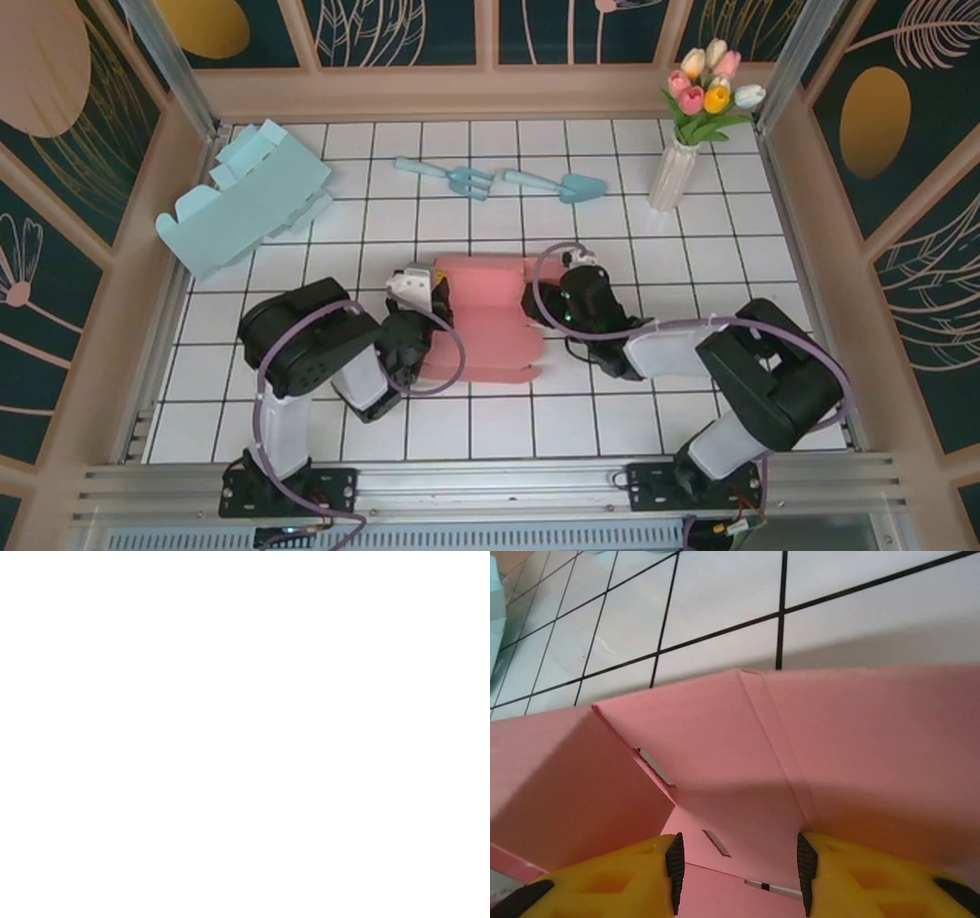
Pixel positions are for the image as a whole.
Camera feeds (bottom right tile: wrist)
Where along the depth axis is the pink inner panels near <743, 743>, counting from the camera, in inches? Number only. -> 3.0
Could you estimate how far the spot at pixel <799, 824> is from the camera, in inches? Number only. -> 3.6
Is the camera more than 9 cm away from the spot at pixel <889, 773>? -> no
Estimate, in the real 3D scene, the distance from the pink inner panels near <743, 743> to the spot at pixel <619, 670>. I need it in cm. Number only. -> 20.6
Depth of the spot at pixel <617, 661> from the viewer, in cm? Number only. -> 25.4
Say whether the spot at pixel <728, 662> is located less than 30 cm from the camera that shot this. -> yes
